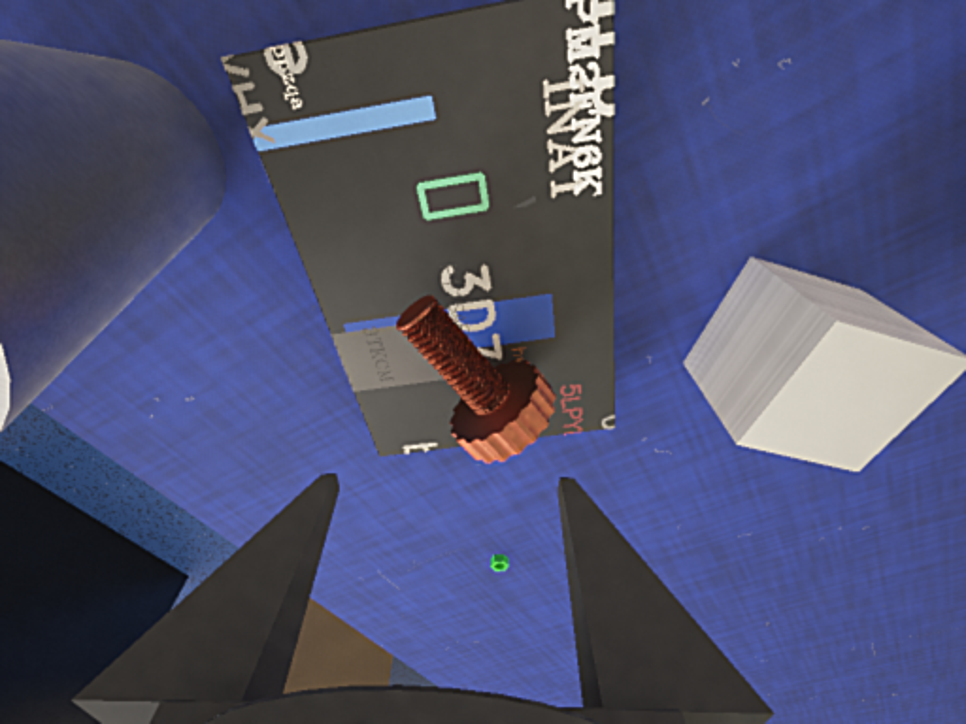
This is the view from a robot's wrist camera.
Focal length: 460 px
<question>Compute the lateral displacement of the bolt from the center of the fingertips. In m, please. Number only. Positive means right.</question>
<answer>+0.013</answer>
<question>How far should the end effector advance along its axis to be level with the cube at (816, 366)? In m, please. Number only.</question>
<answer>0.035</answer>
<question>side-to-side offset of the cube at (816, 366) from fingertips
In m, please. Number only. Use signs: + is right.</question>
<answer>+0.114</answer>
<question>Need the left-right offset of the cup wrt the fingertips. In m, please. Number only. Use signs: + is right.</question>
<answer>-0.071</answer>
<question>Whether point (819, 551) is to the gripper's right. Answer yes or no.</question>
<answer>yes</answer>
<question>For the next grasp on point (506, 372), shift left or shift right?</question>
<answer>right</answer>
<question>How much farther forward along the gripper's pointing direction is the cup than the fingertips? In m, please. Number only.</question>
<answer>0.011</answer>
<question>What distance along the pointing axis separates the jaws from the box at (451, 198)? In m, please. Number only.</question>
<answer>0.063</answer>
